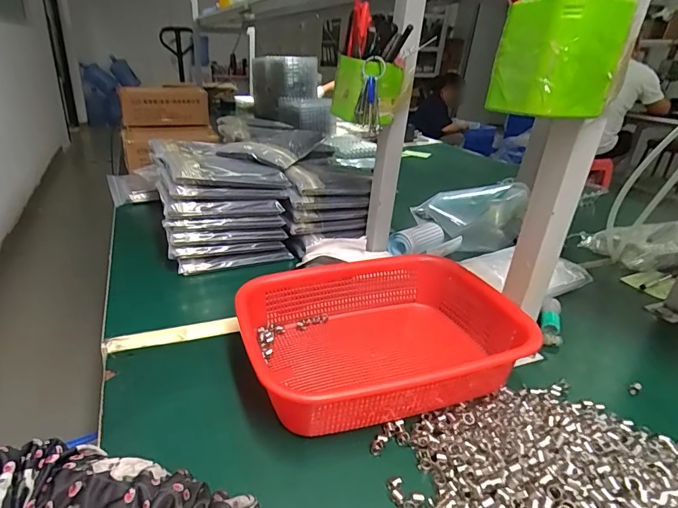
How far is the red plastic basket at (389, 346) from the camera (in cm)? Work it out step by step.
Opposite edges: (254, 374), (537, 324)
Real size ≈ 31.4 cm
Size in the image = √((537 - 254)² + (374 - 324)²) = 287 px
Focal length ≈ 420 px
Depth = focal length · real size / size in the image = 420 · 31.4 / 287 = 46.0 cm
